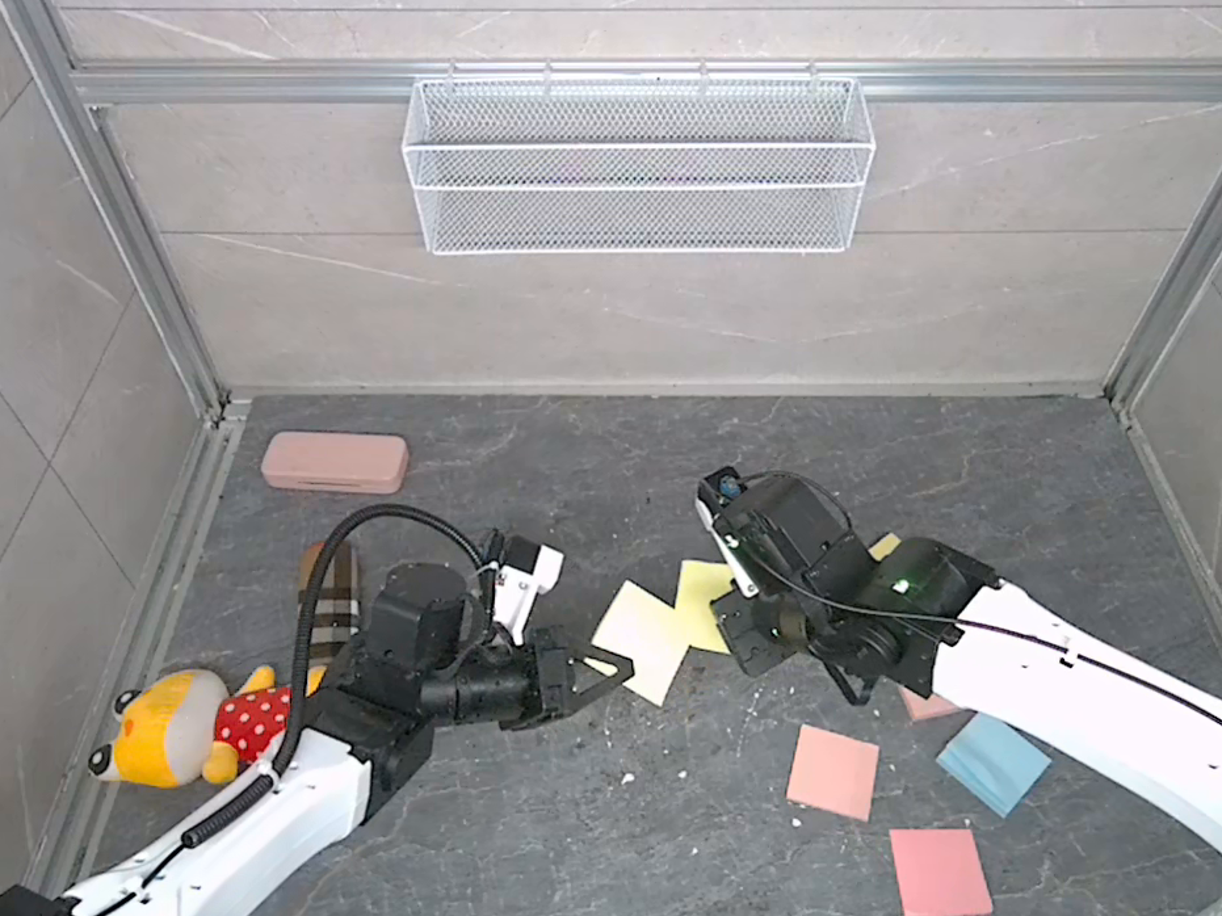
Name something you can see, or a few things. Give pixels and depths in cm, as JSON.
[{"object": "white wire mesh basket", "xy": [704, 177], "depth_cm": 90.2}, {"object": "pink eraser case", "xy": [372, 463], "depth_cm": 113.2}]
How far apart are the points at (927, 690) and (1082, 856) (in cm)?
45.3
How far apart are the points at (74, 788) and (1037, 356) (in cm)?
121.8
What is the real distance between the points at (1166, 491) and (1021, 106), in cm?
53.7
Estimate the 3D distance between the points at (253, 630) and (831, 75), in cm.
81.5
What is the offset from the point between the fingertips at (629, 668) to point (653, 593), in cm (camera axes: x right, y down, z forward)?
2.0, -6.0, 1.7
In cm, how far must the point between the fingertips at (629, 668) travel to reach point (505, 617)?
11.3
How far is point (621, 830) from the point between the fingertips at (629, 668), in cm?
19.0
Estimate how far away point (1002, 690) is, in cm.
51.5
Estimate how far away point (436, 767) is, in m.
0.917
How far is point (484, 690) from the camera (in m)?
0.705
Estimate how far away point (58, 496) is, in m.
0.958
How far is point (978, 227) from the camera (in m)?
1.087
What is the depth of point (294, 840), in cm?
53.8
